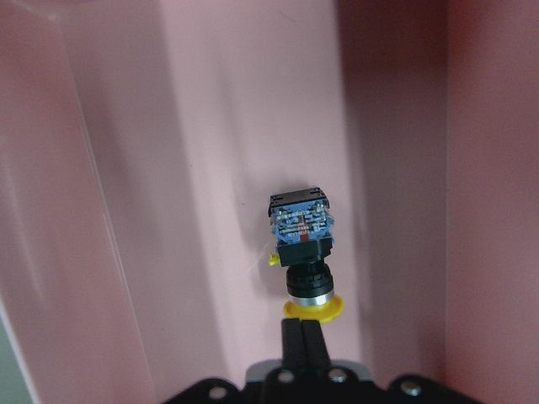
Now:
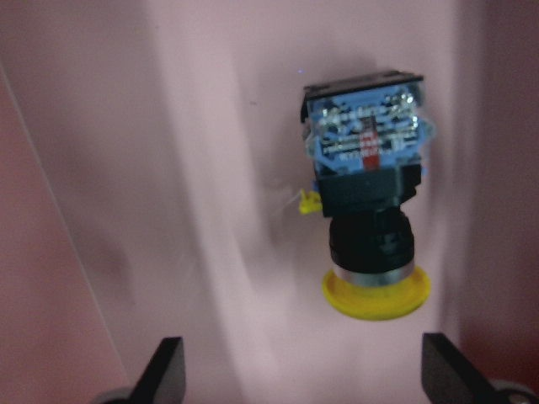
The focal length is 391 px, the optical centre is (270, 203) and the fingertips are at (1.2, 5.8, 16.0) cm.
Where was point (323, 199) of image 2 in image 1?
[280, 257]
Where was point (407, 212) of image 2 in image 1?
[328, 263]
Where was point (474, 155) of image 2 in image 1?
[366, 229]
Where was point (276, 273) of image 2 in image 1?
[256, 299]
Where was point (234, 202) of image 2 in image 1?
[230, 257]
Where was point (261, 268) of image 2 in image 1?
[246, 296]
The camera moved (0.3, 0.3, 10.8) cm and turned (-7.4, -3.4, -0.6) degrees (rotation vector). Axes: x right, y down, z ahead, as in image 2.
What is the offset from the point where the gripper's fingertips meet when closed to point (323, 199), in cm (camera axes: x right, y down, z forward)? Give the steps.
In image 1: (280, 257)
Lens distortion: small
Without the rotation = (280, 257) rotated by (7.4, 3.4, 0.6) degrees = (303, 206)
Parallax in x = 303 - 323 = -20 px
Pixels from centre = 303 - 270 = 33 px
Depth = (focal length * move right - pixels from centre * move ahead) / parallax = (391 * 0.3 - 33 * 10.8) / (-20) = (117.3 - 356.4) / (-20) = -239.1 / (-20) = 12.0 cm
Right of the camera = (x - centre x) * depth / focal length = (323 - 270) * 12.0 / 391 = 1.6 cm
Down from the camera = (y - centre y) * depth / focal length = (199 - 203) * 12.0 / 391 = -0.1 cm
Offset = (right, down, depth) - fingertips = (1.6, -0.1, 12.0) - (1.2, 5.8, 16.0) = (0.4, -5.9, -4.0) cm
Between the fingers? no
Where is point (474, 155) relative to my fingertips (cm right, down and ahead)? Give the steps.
In image 1: (366, 229)
Lens distortion: small
Without the rotation = (366, 229) rotated by (7.4, 3.4, 0.6) degrees = (391, 180)
Parallax in x = 391 - 474 = -83 px
Pixels from centre = 391 - 270 = 121 px
Depth = (focal length * move right - pixels from centre * move ahead) / parallax = (391 * 0.3 - 121 * 10.8) / (-83) = (117.3 - 1306.8) / (-83) = -1189.5 / (-83) = 14.3 cm
Right of the camera = (x - centre x) * depth / focal length = (474 - 270) * 14.3 / 391 = 7.5 cm
Down from the camera = (y - centre y) * depth / focal length = (155 - 203) * 14.3 / 391 = -1.8 cm
Offset = (right, down, depth) - fingertips = (7.5, -1.8, 14.3) - (1.2, 5.8, 16.0) = (6.3, -7.6, -1.7) cm
Between the fingers? no
